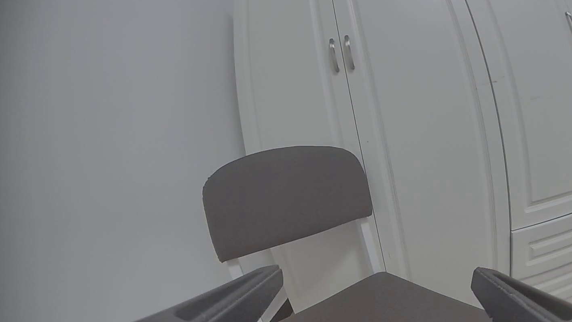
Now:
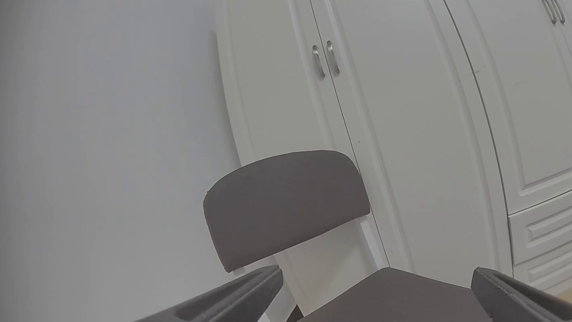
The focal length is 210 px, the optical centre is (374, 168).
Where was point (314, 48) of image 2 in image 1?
[331, 42]
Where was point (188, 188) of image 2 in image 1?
[191, 172]
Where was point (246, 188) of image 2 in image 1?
[248, 178]
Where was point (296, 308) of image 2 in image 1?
[287, 303]
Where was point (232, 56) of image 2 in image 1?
[248, 42]
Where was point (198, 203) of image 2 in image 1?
[197, 193]
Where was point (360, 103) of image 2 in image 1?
[373, 102]
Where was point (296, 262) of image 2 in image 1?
[292, 259]
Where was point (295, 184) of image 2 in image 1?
[299, 178]
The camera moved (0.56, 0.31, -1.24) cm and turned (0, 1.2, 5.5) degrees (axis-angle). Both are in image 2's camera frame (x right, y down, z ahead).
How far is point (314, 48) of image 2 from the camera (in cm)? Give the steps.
Match in image 1: (331, 42)
Lens distortion: too large to triangulate
Depth by eye ≈ 57.3 cm
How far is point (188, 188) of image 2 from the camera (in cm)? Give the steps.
Match in image 1: (191, 172)
Lens distortion: too large to triangulate
Depth by eye ≈ 60.2 cm
